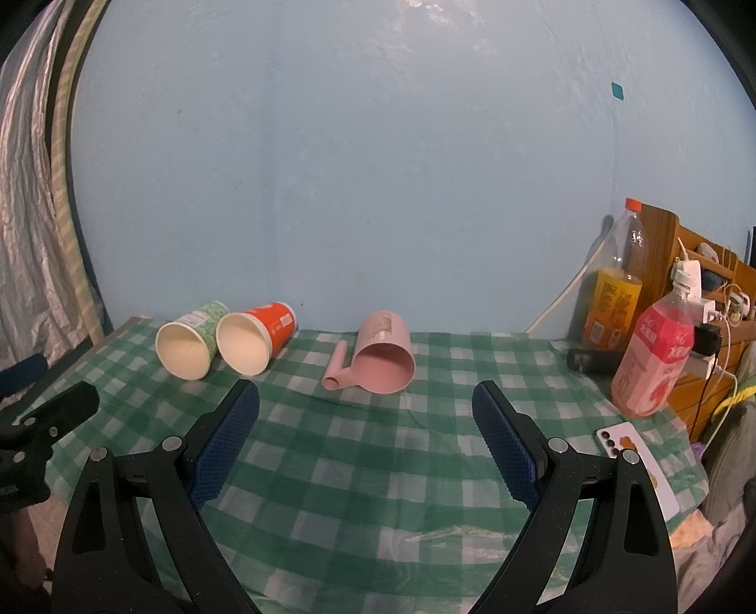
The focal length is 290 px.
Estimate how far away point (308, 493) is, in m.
0.215
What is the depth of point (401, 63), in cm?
30.0
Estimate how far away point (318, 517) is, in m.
0.194
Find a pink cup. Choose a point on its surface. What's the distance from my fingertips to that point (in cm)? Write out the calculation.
Where the fingertips would meet: at (369, 387), depth ≈ 12.9 cm
Pink cup: at (382, 367), depth ≈ 36.6 cm
Forward = object depth - fingertip depth = 36.6 - 12.9 = 23.7 cm
Right of the fingertips ≈ 1.8 cm
Down from the fingertips ≈ 4.1 cm
Total distance = √(forward² + right² + down²) = √(23.7² + 1.8² + 4.1²) = 24.1 cm
